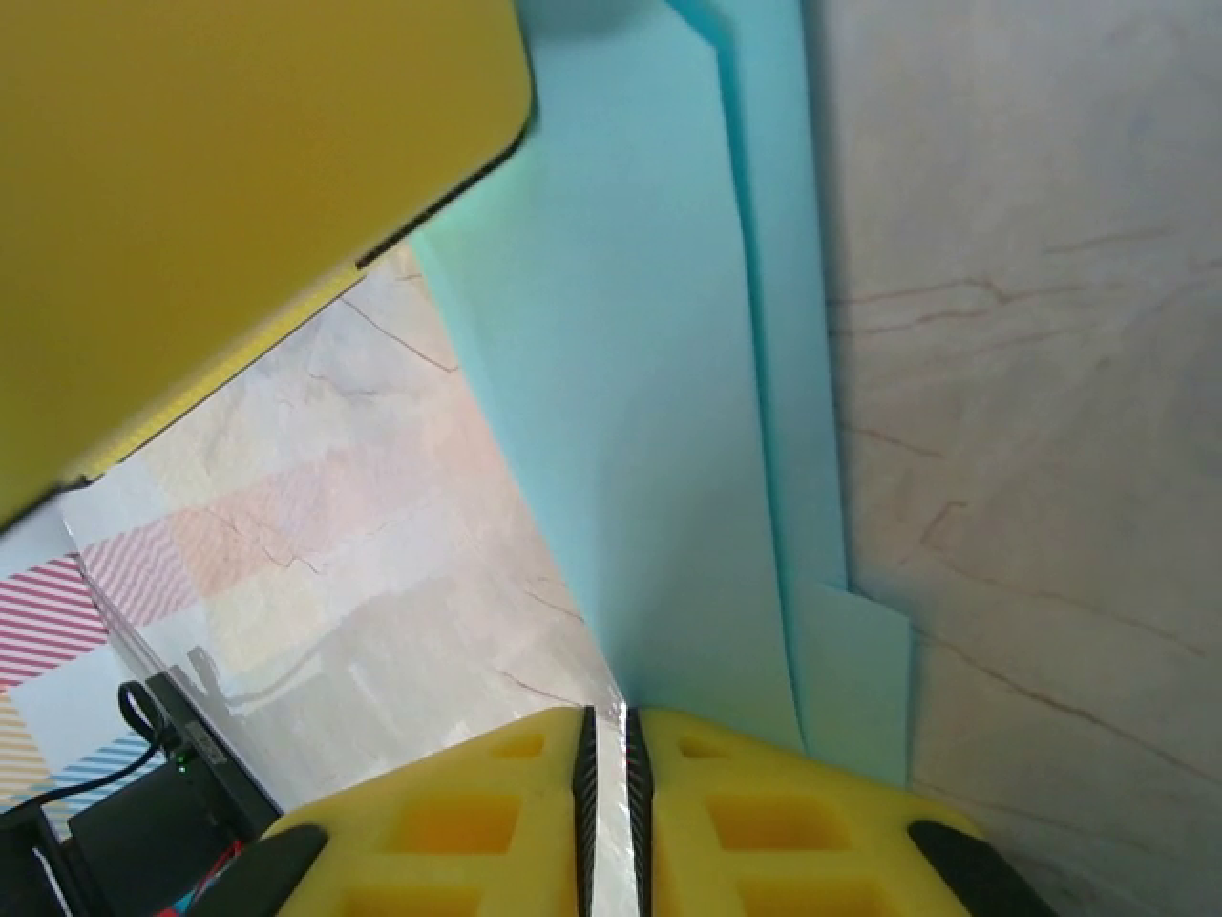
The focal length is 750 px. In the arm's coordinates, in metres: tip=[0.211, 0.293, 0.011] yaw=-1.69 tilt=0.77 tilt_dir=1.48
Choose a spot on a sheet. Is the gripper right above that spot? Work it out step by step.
Sheet: at (648, 421)
Spot straight below the gripper: (637, 724)
Error right in the image ≈ 0.004 m
Error up in the image ≈ 0.044 m
Image right, in the arm's axes = (cos(yaw), sin(yaw)) = (cos(-1.69), sin(-1.69)) = (-0.119, -0.993)
Image up, in the arm's axes = (-sin(yaw), cos(yaw)) = (0.993, -0.119)
Move = error right × image right + error up × image up = 0.004 × (-0.119, -0.993) + 0.044 × (0.993, -0.119) = (0.043, -0.009) m
Target = tip + move = (0.211, 0.293) + (0.043, -0.009) = (0.254, 0.284) m
Distance to move = √(0.043² + (-0.009)²) = 0.044 m
Lined up (within 0.02 m)? 0.044 ≥ 0.02, so no
